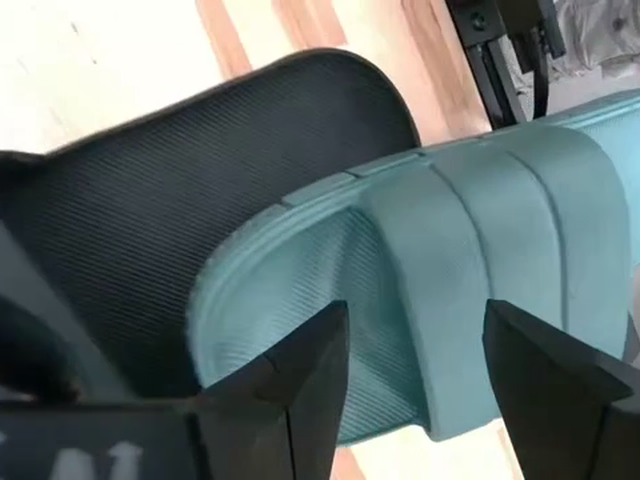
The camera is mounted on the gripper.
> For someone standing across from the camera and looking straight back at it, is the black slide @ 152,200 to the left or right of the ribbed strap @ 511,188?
right
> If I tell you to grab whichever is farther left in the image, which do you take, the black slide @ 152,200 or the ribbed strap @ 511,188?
the black slide
